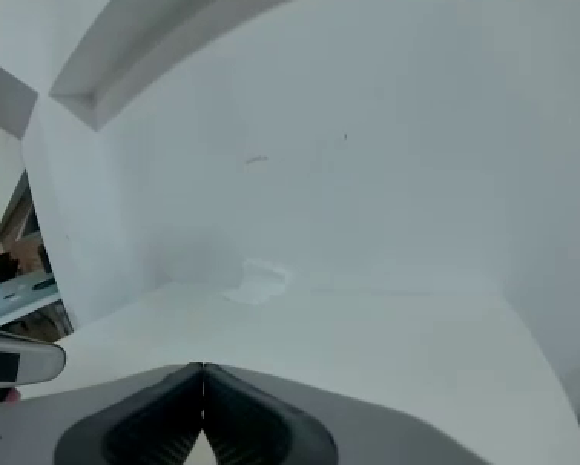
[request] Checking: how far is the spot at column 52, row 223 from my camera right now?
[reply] Looks like 524 mm.
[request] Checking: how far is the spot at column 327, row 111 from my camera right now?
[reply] Looks like 397 mm.
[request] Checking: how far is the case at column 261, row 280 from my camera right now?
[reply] Looks like 522 mm.
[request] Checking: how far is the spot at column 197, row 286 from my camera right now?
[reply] Looks like 572 mm.
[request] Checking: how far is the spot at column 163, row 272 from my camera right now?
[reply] Looks like 638 mm.
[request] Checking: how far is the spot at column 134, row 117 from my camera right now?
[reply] Looks like 526 mm.
